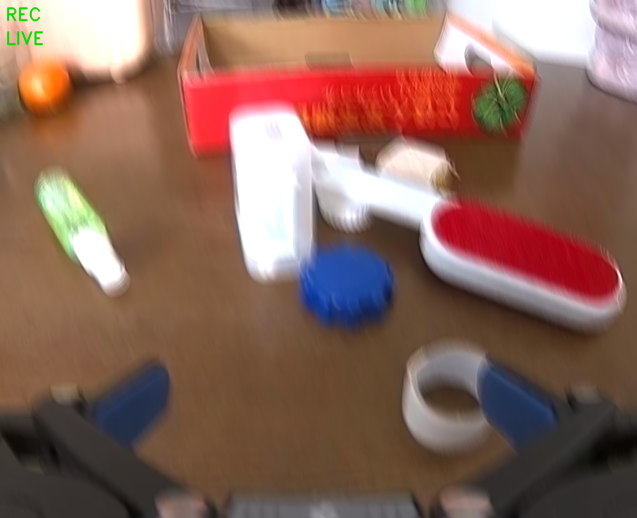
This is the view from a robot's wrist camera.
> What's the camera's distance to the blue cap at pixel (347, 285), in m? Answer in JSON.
{"estimate_m": 0.270}
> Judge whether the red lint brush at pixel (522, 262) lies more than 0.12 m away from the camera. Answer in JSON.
{"estimate": true}
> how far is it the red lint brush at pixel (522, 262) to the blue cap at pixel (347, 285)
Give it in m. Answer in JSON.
{"estimate_m": 0.103}
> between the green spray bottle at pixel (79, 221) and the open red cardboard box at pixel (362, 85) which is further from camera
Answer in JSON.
{"estimate": "open red cardboard box"}
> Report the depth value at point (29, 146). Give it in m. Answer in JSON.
{"estimate_m": 0.438}
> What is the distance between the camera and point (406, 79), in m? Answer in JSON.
{"estimate_m": 0.395}
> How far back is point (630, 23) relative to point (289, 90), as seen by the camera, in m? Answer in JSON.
{"estimate_m": 0.138}
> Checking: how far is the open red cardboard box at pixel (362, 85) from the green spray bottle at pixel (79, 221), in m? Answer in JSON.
{"estimate_m": 0.252}
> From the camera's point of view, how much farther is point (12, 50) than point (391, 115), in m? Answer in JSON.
{"estimate_m": 0.065}
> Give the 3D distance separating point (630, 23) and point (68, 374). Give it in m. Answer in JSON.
{"estimate_m": 0.756}
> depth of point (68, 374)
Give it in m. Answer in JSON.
{"estimate_m": 0.237}
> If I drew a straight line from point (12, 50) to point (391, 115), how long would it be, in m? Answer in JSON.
{"estimate_m": 0.478}
